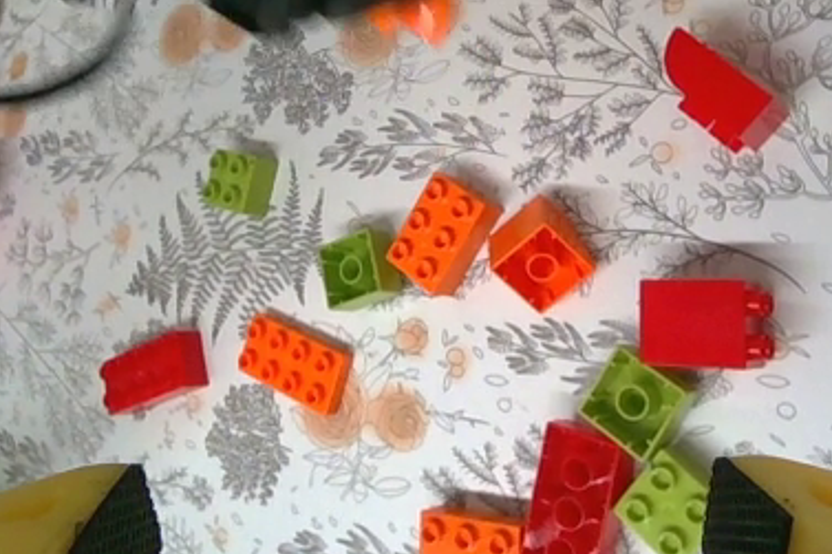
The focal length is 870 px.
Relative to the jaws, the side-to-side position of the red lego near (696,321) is 4 inches to the right.
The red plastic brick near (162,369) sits 16 inches from the gripper's fingertips.
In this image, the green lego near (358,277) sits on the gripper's left.
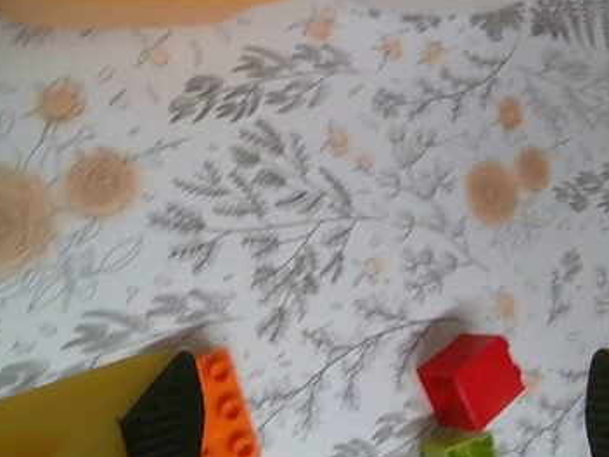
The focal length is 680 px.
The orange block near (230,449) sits 8 inches from the gripper's fingertips.
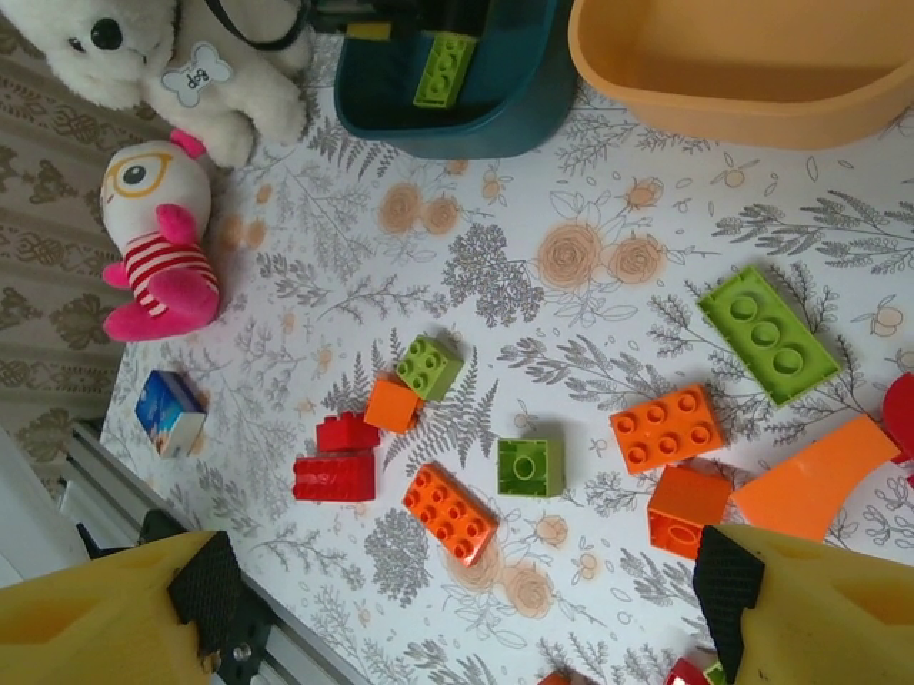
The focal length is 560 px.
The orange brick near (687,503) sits 8 inches from the gripper's fingertips.
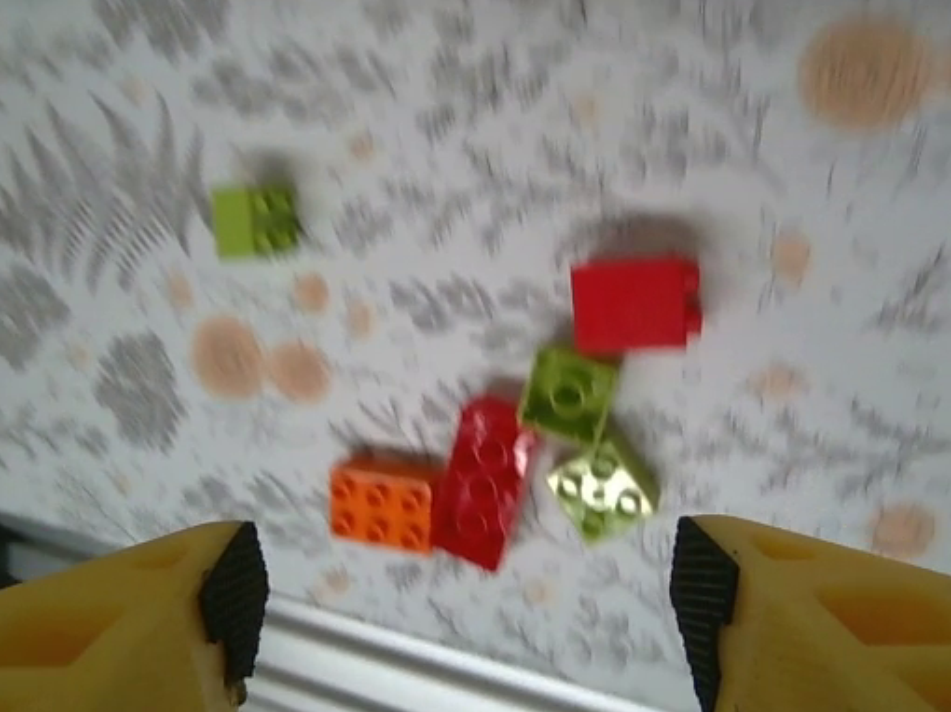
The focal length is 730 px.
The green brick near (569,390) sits 7 inches from the gripper's fingertips.
